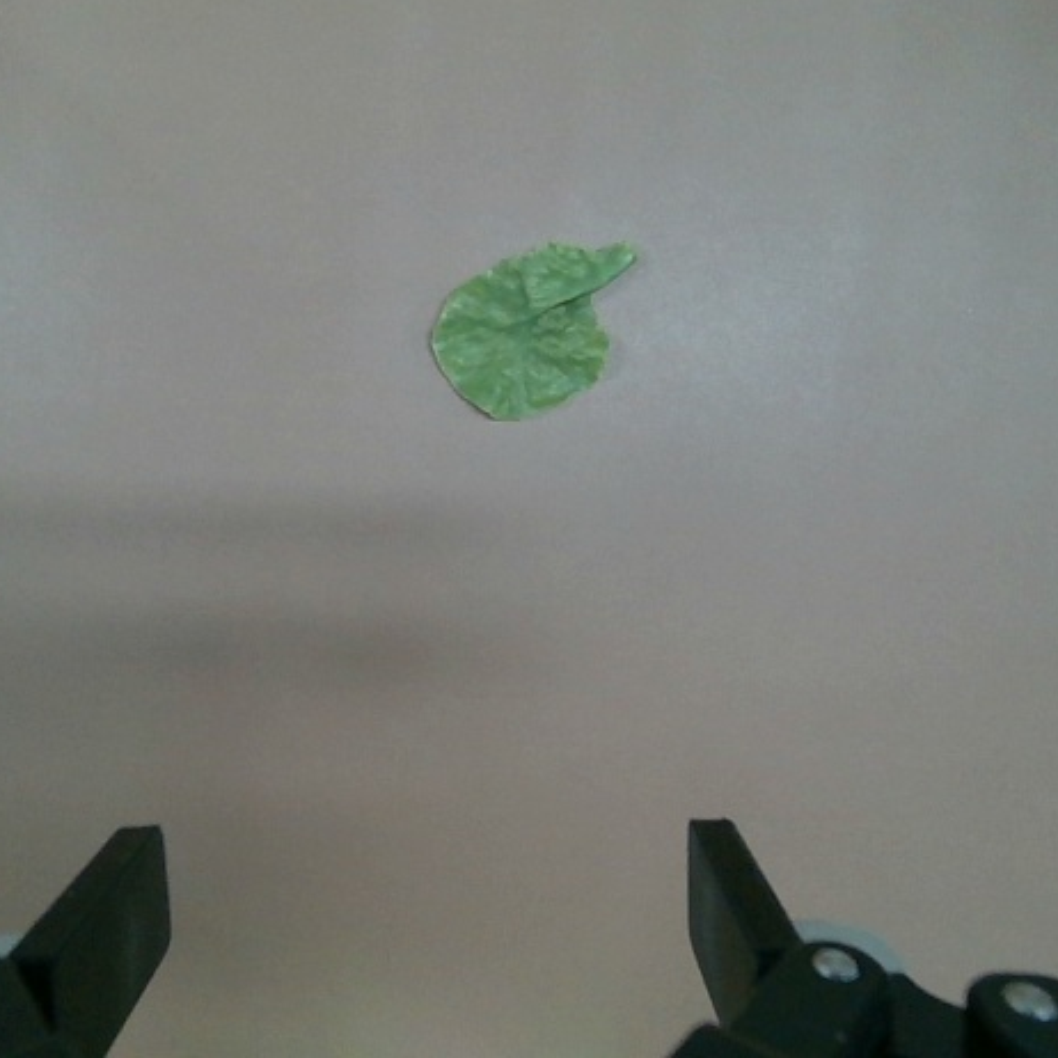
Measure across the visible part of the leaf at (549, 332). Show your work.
Actual span ~ 9.9 cm
Edges: (509, 260), (581, 390)
Span in the image = sqrt((581 - 509)**2 + (390 - 260)**2) = 149 px
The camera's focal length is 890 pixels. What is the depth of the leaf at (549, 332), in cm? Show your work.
Distance from the camera = focal length * actual span / span in the image = 890 * 9.9 / 149 = 59.1 cm
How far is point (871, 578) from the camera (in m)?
0.613
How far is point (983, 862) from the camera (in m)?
0.636
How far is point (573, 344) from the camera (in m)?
0.598
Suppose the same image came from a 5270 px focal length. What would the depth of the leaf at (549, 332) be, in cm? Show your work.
Distance from the camera = focal length * actual span / span in the image = 5270 * 9.9 / 149 = 350.2 cm
